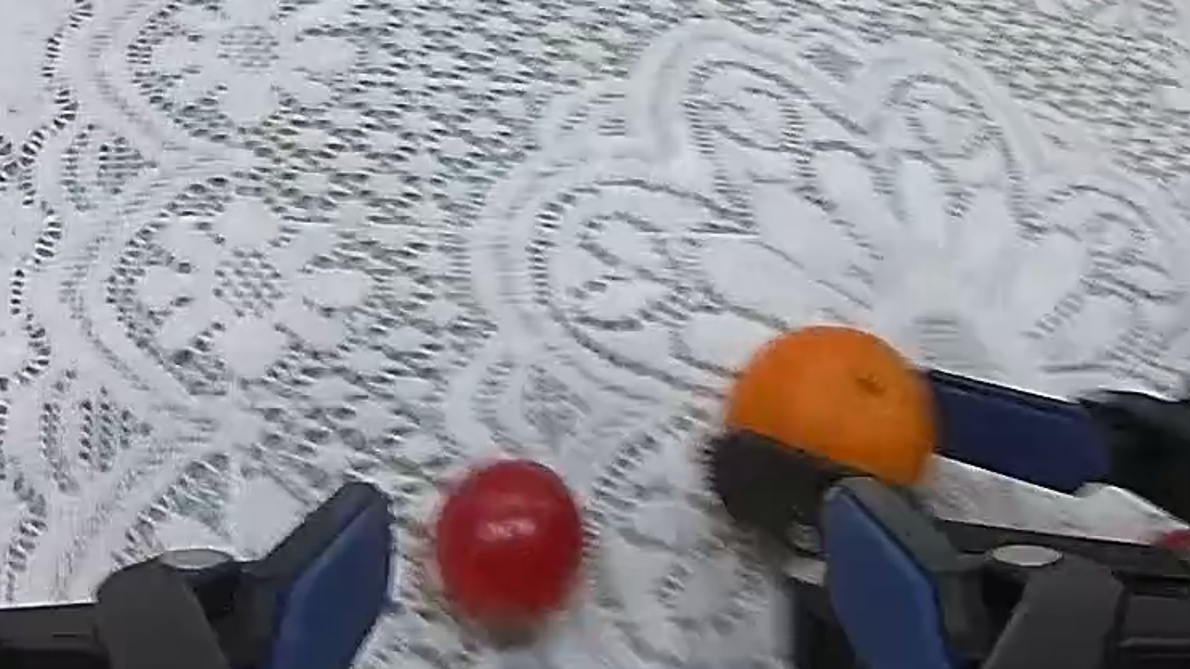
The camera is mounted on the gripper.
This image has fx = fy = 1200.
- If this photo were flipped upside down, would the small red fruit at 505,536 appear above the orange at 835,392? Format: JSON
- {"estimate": "yes"}
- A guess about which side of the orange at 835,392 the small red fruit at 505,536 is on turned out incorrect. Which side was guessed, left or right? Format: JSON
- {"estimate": "right"}
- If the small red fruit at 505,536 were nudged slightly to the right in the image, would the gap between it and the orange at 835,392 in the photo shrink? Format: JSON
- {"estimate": "yes"}
